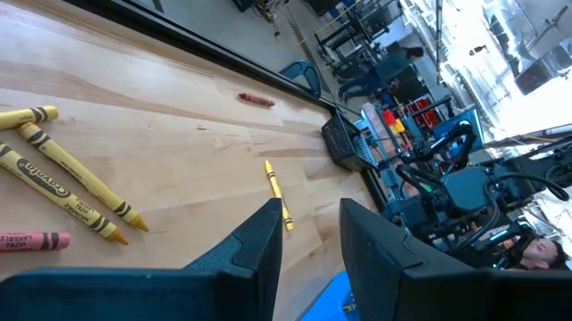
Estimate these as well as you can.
[request] Held up as a printed transparency and seen from its reverse side, which side of the red crayon at (245, 96) would the pink crayon at (34, 241) be on, left or right? Answer in JSON.
[reply] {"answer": "right"}
[request] If a scanner read this picture from top to bottom, which of the red crayon at (245, 96) or the pink crayon at (34, 241) would get scanned last? Answer in JSON.
[reply] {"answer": "the pink crayon"}
[request] Wedging a spacer between the yellow crayon at (30, 132) and the red crayon at (245, 96), should it be placed just right or left of the red crayon at (245, 96) in the image? Answer in JSON.
[reply] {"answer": "left"}
[request] Suppose someone pokes the yellow crayon at (30, 132) so it slides left in the picture; does it go toward the centre or away from the centre of the frame? Answer in JSON.
[reply] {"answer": "away from the centre"}
[request] In the camera's view, shifting the gripper which way, right or left, would narrow the sideways gap to the pink crayon at (34, 241)? Answer in JSON.
[reply] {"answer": "left"}
